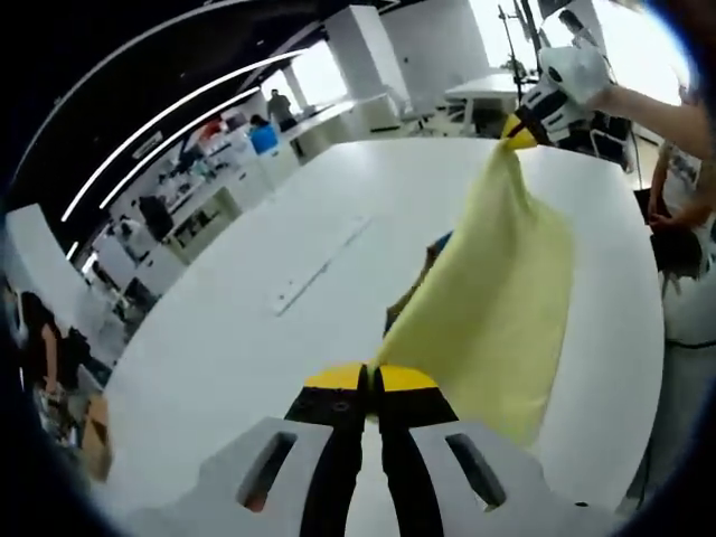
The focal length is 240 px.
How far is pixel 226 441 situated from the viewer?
0.225 m

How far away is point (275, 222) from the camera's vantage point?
62.7 cm

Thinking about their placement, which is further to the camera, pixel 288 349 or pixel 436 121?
pixel 436 121

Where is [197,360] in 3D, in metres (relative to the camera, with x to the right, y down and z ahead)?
(-0.342, 0.193, 0.355)

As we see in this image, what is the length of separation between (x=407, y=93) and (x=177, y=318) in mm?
4860

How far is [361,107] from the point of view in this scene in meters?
2.602

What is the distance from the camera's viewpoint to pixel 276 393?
269 millimetres

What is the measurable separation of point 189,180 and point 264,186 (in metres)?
3.787

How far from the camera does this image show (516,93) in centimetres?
120.9

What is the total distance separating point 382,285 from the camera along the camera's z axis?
34.3cm

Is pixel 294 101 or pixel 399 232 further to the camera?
pixel 294 101

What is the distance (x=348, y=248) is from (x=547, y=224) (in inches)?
13.58

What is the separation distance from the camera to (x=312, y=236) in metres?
0.503

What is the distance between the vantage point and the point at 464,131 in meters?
1.932

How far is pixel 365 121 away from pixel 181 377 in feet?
10.529

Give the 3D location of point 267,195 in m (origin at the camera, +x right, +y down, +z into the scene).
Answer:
(-0.392, -0.269, 0.841)

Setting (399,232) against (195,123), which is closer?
(399,232)

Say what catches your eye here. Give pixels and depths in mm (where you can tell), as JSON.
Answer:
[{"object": "yellow garment", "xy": [492, 314]}, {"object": "white table", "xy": [224, 337], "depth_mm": 377}]
